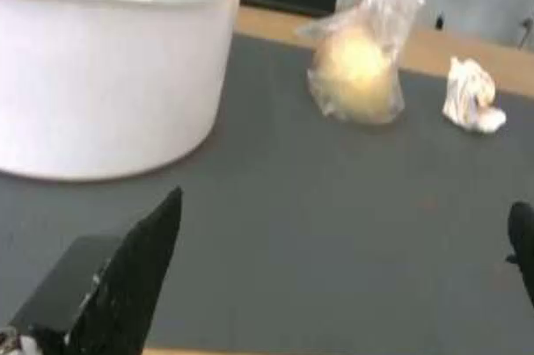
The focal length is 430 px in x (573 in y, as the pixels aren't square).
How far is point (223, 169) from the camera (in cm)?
29.2
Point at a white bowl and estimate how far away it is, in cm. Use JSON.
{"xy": [65, 73], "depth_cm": 20.7}
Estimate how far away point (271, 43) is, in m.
0.506
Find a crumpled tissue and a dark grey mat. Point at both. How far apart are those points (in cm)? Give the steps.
Crumpled tissue: pixel (469, 96), depth ≈ 44.2 cm
Dark grey mat: pixel (312, 250), depth ≈ 25.2 cm
Gap in the image plane ≈ 19.6 cm
Depth gap = 44.2 − 25.2 = 19.0 cm
Straight-line distance = √(gap in the image plane² + depth gap²) = √(19.6² + 19.0²) = 27.3 cm
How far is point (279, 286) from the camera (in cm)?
22.5
